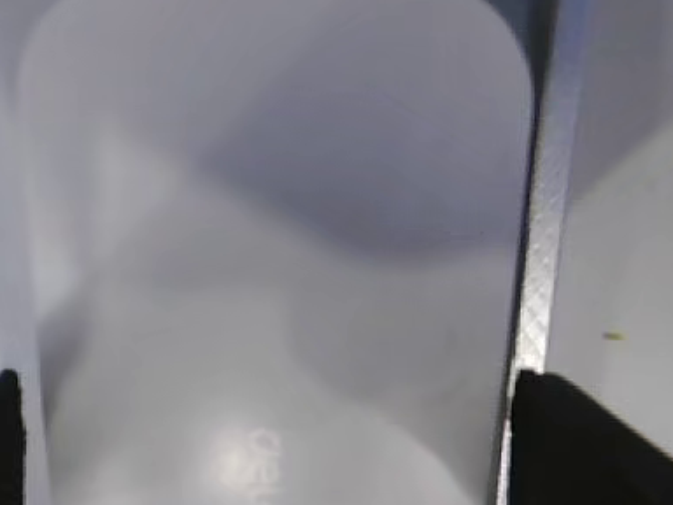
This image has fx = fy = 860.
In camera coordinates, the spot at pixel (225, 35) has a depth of 10.0 cm.
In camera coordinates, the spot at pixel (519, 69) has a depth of 10.2 cm.
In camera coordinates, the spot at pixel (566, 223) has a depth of 15.1 cm.
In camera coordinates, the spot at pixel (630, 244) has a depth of 15.3 cm.
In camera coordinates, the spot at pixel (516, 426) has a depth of 11.6 cm.
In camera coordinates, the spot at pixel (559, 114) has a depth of 13.4 cm.
